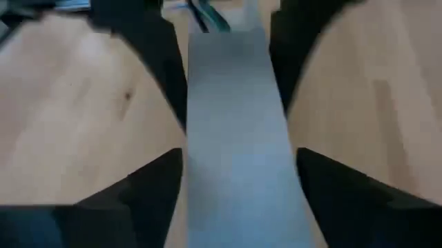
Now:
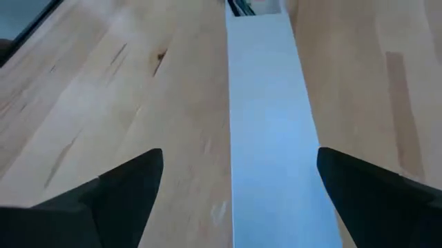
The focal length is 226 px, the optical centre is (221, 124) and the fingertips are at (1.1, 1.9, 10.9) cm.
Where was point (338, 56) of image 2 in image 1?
[322, 86]
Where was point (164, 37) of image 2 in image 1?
[131, 78]
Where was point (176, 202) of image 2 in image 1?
out of view
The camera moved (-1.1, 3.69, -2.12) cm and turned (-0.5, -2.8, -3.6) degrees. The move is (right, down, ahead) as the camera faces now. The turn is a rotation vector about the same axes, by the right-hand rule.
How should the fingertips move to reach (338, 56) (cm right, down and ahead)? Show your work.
Match in image 1: (322, 86)
Lens distortion: small
With the camera's turn undone = (322, 86) rotated by (0.5, 2.8, 3.6) degrees = (338, 90)
Shift in y = 90 - 56 = 34 px
Pixels from centre = 90 - 124 = -34 px
Depth = (focal length * move down - pixels from centre * move ahead) / shift = (226 * 3.69 - (-34) * (-2.12)) / 34 = (833.94 - 72.08) / 34 = 761.86 / 34 = 22.4 cm
Right of the camera = (x - centre x) * depth / focal length = (338 - 221) * 22.4 / 226 = 11.6 cm
Down from the camera = (y - centre y) * depth / focal length = (56 - 124) * 22.4 / 226 = -6.7 cm
Offset = (right, down, depth) - fingertips = (11.6, -6.7, 22.4) - (1.1, 1.9, 10.9) = (10.5, -8.6, 11.5) cm
Between the fingers? no
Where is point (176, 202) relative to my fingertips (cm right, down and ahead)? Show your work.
Match in image 1: out of view, so can't triangulate
Estimated depth: about 16.8 cm
Right of the camera = (x - centre x) * depth / focal length = (176 - 221) * 16.8 / 226 = -3.3 cm
Down from the camera = (y - centre y) * depth / focal length = (202 - 124) * 16.8 / 226 = 5.8 cm
Offset = (right, down, depth) - fingertips = (-3.3, 5.8, 16.8) - (1.1, 1.9, 10.9) = (-4.4, 3.9, 5.9) cm
Between the fingers? no
